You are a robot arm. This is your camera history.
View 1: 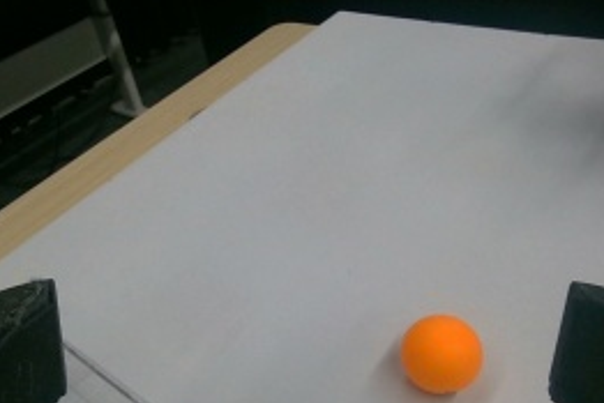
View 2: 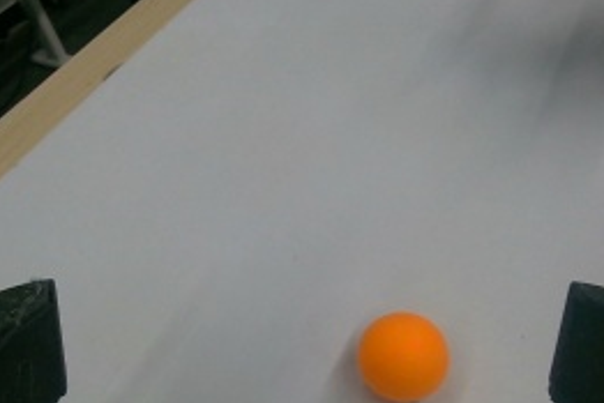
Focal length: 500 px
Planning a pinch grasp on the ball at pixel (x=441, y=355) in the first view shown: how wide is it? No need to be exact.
40 mm.
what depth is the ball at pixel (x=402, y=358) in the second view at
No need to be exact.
214 mm.
